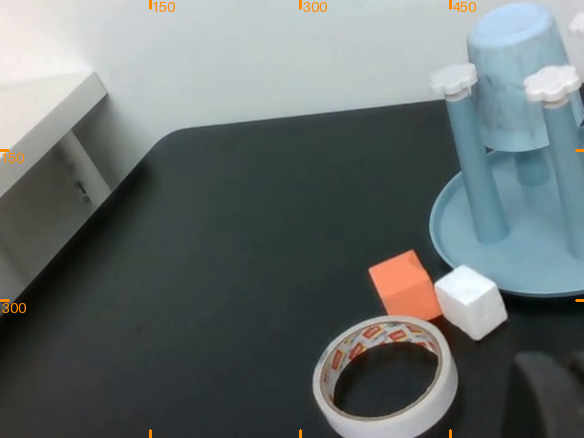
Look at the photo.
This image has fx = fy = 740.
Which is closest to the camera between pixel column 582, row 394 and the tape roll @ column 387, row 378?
Pixel column 582, row 394.
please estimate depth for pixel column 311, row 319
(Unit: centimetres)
Around 54.2 cm.
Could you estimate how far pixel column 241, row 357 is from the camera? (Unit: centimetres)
Around 54.0 cm.
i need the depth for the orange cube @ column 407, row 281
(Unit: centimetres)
Around 48.5 cm.
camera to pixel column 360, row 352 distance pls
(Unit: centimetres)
Around 48.9 cm.
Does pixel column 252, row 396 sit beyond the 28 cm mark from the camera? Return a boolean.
True
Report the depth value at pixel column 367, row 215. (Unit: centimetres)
Around 61.7 cm.
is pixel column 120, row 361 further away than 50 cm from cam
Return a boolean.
True
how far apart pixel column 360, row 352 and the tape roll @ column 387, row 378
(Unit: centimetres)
Around 2.9 cm.
